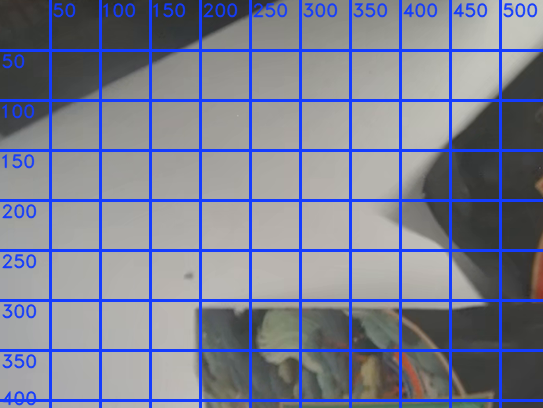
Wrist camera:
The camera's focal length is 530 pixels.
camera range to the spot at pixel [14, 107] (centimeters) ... 11.4
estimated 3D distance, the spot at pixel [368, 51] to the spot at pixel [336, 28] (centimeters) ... 0.8
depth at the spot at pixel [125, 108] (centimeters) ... 11.2
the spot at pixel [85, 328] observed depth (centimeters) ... 12.5
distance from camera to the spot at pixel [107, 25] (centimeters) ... 10.9
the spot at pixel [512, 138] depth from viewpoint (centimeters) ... 10.7
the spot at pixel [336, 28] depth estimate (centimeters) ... 10.6
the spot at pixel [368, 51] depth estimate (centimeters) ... 10.7
